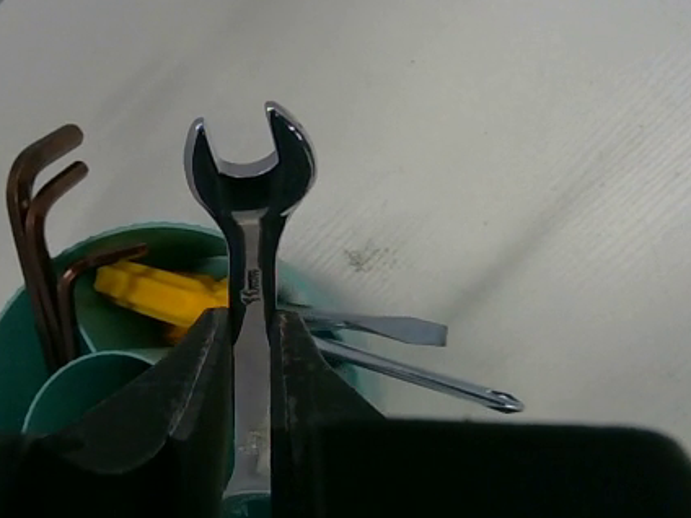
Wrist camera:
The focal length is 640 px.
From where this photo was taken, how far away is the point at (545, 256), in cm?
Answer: 28.8 cm
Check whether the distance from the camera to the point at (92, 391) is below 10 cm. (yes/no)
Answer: no
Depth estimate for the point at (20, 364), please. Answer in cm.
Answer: 23.5 cm
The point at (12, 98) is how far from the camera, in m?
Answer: 0.342 m
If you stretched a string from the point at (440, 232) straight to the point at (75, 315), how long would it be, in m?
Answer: 0.163 m
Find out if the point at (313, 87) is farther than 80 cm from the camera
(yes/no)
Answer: no
